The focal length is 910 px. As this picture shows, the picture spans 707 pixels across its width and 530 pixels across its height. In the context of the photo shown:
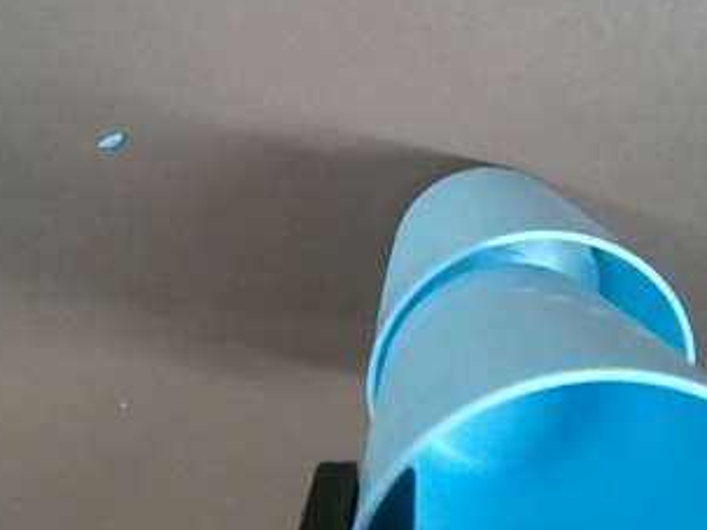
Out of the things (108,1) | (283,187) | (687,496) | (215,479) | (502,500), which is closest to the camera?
(687,496)

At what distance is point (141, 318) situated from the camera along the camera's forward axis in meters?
0.290

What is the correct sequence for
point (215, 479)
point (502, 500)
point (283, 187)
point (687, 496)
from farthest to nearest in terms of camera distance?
point (215, 479), point (283, 187), point (502, 500), point (687, 496)

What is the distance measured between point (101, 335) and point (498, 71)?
0.148 meters

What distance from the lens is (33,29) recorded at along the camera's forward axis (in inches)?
10.02

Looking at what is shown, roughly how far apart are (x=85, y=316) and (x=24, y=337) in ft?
0.068

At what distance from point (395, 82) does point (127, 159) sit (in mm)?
82

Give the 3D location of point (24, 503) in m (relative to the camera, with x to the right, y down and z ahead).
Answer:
(-0.110, 0.079, 0.317)

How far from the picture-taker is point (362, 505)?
0.449ft

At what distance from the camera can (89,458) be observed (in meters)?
0.310

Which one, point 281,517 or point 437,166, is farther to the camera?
point 281,517

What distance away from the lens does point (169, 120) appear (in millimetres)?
265

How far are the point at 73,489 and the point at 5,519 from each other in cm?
2.7

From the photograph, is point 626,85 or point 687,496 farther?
point 626,85

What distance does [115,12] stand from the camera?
0.253 meters

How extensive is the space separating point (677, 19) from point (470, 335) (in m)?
0.141

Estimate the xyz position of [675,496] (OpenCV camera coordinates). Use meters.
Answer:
(0.066, 0.047, 0.182)

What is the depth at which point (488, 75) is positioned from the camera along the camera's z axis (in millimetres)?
259

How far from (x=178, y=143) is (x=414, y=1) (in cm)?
8.0

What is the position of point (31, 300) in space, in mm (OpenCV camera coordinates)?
(-99, 10, 287)

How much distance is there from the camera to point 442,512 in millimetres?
211

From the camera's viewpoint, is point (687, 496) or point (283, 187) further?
point (283, 187)

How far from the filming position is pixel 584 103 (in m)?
0.262
